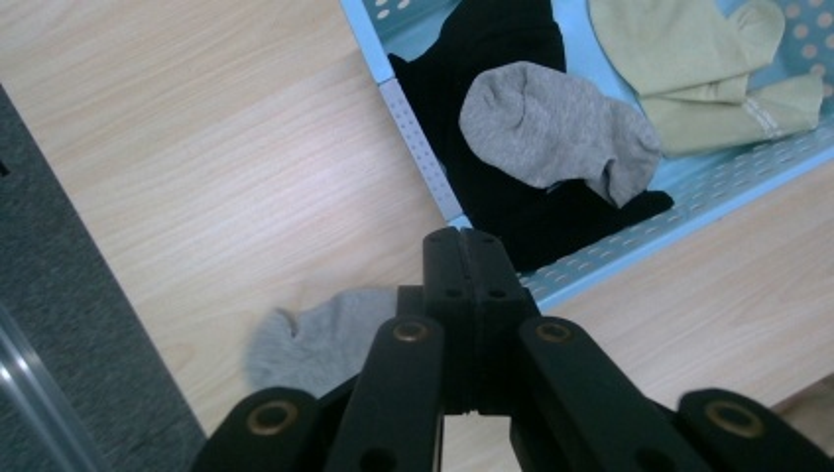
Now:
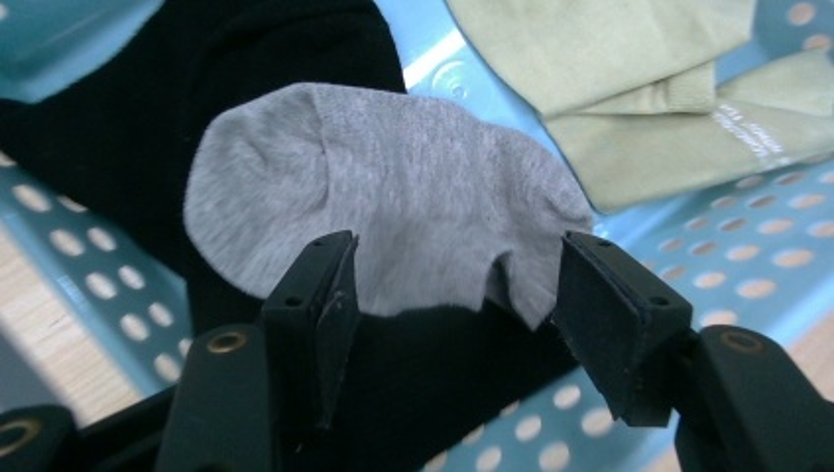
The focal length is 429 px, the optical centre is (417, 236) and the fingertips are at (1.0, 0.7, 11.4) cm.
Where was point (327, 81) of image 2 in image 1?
[534, 62]
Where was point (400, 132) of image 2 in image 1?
[561, 94]
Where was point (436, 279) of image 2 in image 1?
[572, 171]
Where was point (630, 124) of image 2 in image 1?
[691, 107]
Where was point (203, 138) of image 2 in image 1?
[472, 82]
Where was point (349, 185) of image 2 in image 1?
[535, 116]
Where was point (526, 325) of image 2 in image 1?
[616, 204]
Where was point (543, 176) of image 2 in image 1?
[637, 126]
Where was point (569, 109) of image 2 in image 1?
[656, 93]
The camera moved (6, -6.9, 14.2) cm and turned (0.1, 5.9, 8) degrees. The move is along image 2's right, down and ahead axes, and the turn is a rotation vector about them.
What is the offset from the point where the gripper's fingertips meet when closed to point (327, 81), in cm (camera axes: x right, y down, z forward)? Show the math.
Same point in image 1: (534, 62)
Lens distortion: small
With the camera's turn undone = (534, 62) rotated by (-0.1, -5.9, -8) degrees = (463, 55)
Disparity in x = 463 − 327 = 136 px
Pixels from centre = 463 − 417 = 46 px
Depth = (focal length × move right − pixels from centre × move ahead) / disparity = (429 × 6 − 46 × 14.2) / 136 = (2574 − 653.2) / 136 = 1920.8 / 136 = 14.1 cm
Right of the camera = (x − centre x) × depth / focal length = (327 − 417) × 14.1 / 429 = -3.0 cm
Down from the camera = (y − centre y) × depth / focal length = (81 − 236) × 14.1 / 429 = -5.1 cm
From the fingertips = (right, down, depth) − fingertips = (-3.0, -5.1, 14.1) − (1.0, 0.7, 11.4) = (-4.0, -5.8, 2.7) cm
Between the fingers? no
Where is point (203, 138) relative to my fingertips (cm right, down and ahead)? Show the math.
Same point in image 1: (472, 82)
Lens distortion: small
With the camera's turn undone = (472, 82) rotated by (-0.1, -5.9, -8) degrees = (406, 81)
Disparity in x = 406 − 203 = 203 px
Pixels from centre = 406 − 417 = -11 px
Depth = (focal length × move right − pixels from centre × move ahead) / disparity = (429 × 6 − (-11) × 14.2) / 203 = (2574 − (-156.2)) / 203 = 2730.2 / 203 = 13.4 cm
Right of the camera = (x − centre x) × depth / focal length = (203 − 417) × 13.4 / 429 = -6.7 cm
Down from the camera = (y − centre y) × depth / focal length = (138 − 236) × 13.4 / 429 = -3.1 cm
From the fingertips = (right, down, depth) − fingertips = (-6.7, -3.1, 13.4) − (1.0, 0.7, 11.4) = (-7.7, -3.8, 2.0) cm
Between the fingers? no
